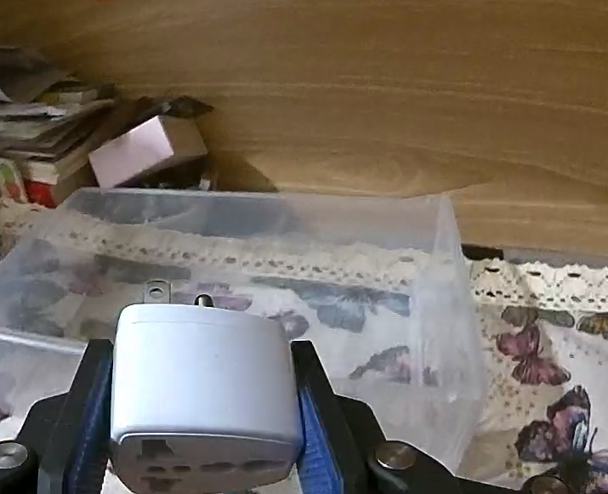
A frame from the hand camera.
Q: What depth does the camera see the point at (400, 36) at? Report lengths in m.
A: 0.369 meters
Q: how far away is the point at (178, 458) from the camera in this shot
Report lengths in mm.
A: 94 millimeters
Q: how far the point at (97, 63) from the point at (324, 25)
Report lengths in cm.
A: 21.0 centimeters
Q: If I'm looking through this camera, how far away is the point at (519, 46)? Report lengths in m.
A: 0.351 meters
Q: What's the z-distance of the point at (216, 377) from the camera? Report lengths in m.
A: 0.097 meters
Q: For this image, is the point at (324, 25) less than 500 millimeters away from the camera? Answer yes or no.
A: yes
